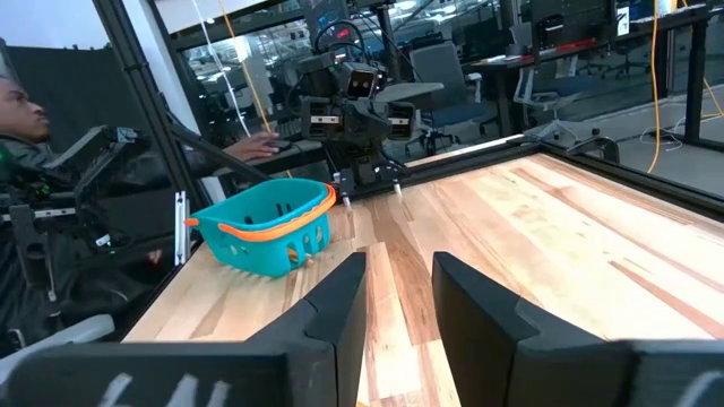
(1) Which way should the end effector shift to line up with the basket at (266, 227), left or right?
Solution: Left.
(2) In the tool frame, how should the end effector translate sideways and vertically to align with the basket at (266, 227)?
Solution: Left 140 mm / down 135 mm.
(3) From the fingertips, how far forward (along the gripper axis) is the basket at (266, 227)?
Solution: 328 mm.
